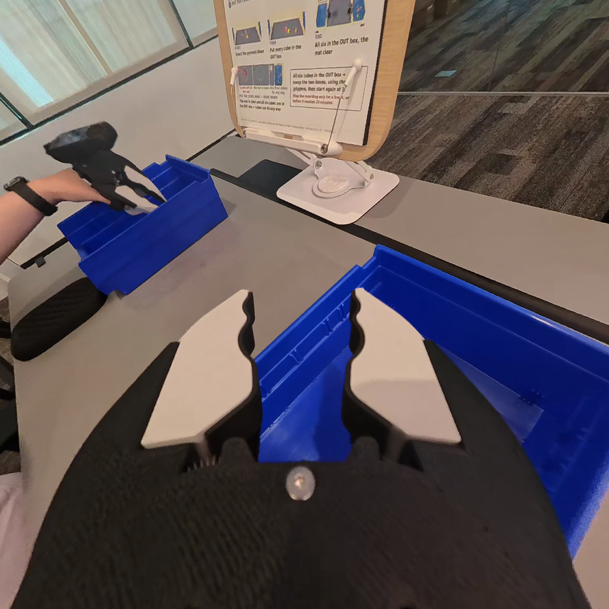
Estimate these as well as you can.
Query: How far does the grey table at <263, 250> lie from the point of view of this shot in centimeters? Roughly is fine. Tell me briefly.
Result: Somewhere near 48 centimetres.
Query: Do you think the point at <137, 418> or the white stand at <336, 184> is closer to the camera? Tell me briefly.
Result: Looks like the point at <137, 418>.
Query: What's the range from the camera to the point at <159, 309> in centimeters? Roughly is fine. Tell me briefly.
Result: 46 centimetres, roughly.
